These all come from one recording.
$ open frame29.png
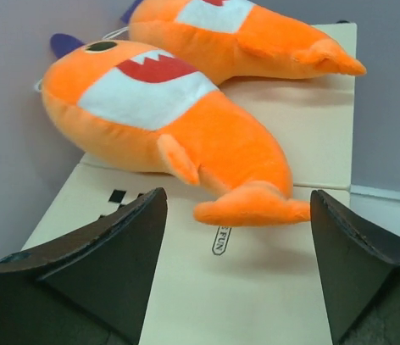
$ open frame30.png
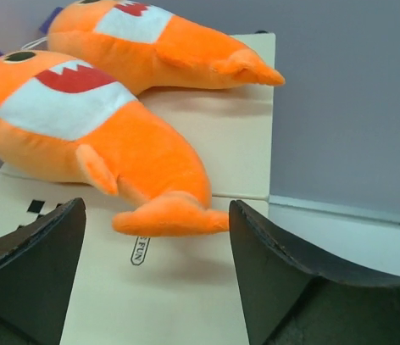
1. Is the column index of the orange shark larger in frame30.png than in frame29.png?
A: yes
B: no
B
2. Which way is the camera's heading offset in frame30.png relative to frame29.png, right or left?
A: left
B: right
B
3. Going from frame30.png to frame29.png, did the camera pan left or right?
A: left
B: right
A
